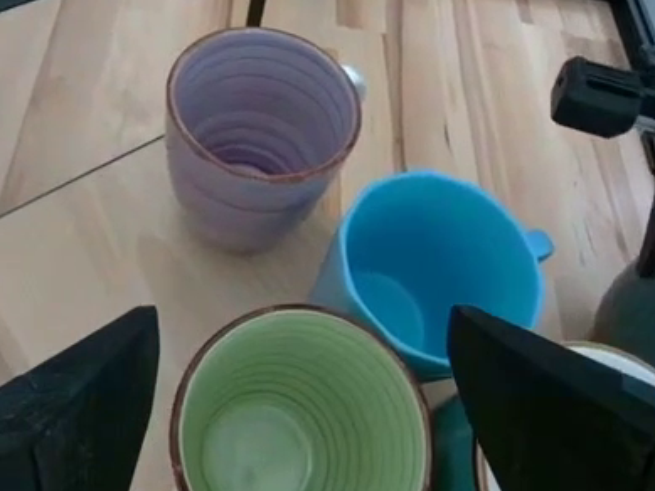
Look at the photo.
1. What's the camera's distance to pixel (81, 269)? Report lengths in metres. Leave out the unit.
0.285
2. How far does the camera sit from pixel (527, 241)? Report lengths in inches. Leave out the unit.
9.9
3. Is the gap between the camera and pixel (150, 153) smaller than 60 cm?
yep
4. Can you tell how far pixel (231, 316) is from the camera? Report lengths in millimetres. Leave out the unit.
297
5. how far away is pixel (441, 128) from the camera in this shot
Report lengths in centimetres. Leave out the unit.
46.1
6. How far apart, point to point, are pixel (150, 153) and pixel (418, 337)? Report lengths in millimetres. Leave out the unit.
193
